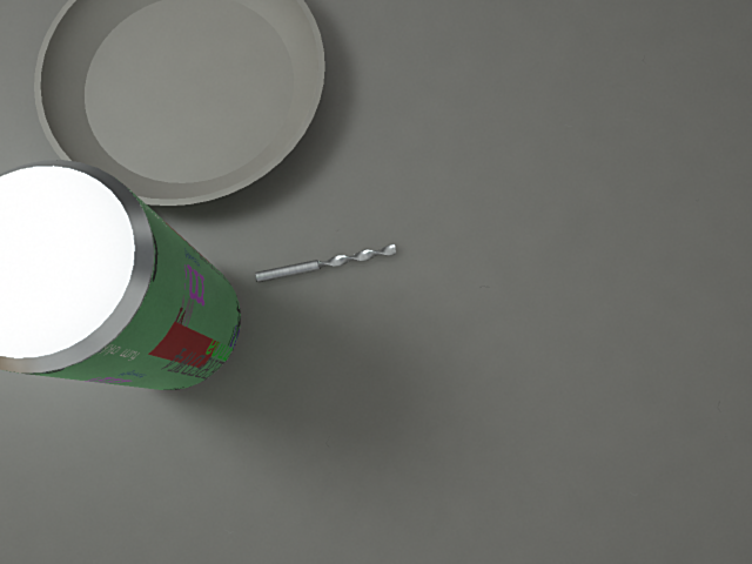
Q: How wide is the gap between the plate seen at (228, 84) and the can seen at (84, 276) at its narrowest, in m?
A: 0.022
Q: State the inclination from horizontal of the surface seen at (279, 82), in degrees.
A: 0
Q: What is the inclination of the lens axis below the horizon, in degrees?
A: 77
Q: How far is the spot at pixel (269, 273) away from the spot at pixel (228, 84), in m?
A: 0.110
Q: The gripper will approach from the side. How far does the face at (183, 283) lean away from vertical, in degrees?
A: 0
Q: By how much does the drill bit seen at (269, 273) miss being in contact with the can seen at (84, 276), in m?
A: 0.012
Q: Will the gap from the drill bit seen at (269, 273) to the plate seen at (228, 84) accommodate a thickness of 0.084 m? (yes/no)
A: no
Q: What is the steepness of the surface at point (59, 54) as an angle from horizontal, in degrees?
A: 49
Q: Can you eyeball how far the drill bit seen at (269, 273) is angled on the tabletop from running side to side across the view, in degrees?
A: 12
